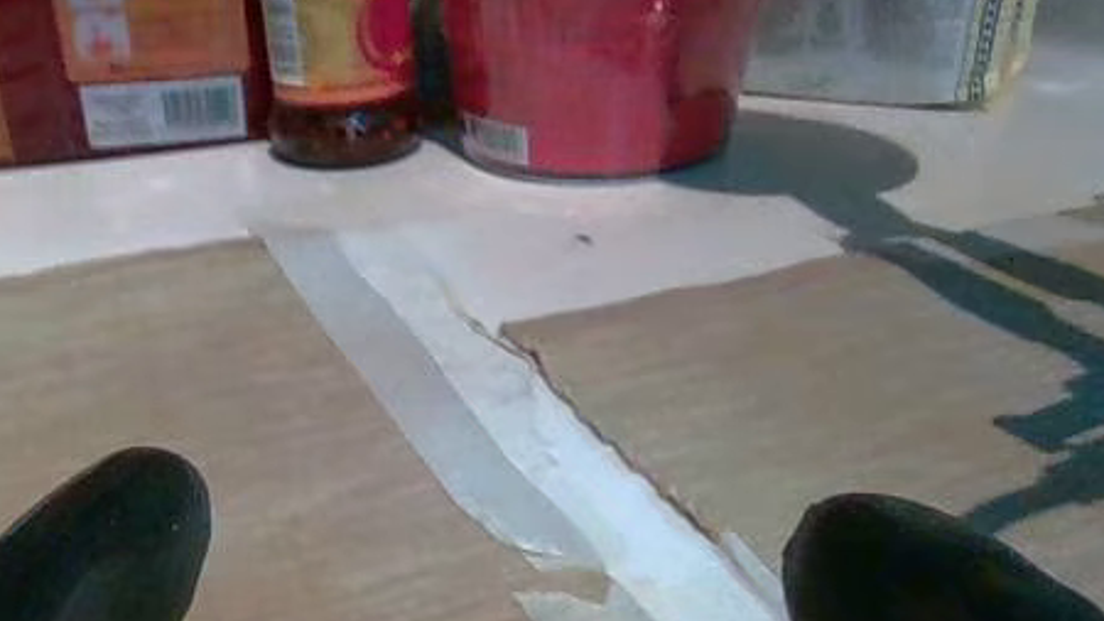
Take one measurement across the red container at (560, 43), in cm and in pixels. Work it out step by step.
Physical size ~ 10.1 cm
Endpoints: (449, 46), (748, 40)
Size in pixels = sqrt((748 - 449)**2 + (46 - 40)**2) = 299 px
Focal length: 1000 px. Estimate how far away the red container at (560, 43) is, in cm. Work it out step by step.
Distance = focal length * physical size / size in pixels = 1000 * 10.1 / 299 = 33.8 cm
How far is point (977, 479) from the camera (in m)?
0.186
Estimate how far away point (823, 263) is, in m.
0.274
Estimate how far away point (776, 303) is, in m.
0.254
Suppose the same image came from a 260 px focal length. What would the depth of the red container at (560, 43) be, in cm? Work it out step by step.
Distance = focal length * physical size / size in pixels = 260 * 10.1 / 299 = 8.8 cm
